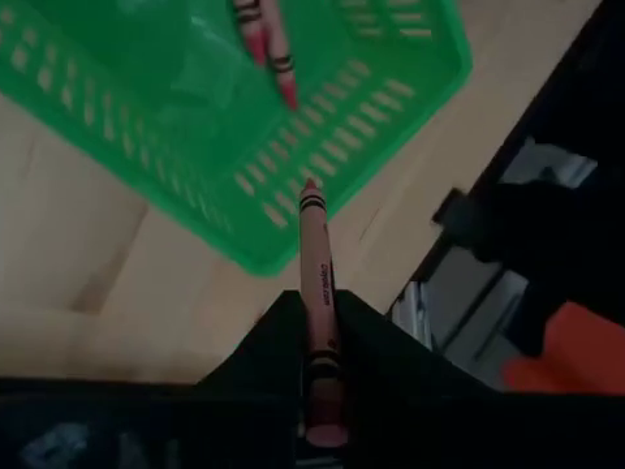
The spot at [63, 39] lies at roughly 0.135 metres from the camera.
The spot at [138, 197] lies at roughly 0.180 metres from the camera.
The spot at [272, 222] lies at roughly 0.170 metres from the camera.
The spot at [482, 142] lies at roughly 0.276 metres from the camera.
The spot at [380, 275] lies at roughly 0.295 metres from the camera.
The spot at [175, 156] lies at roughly 0.164 metres from the camera.
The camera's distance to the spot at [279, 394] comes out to 0.058 metres.
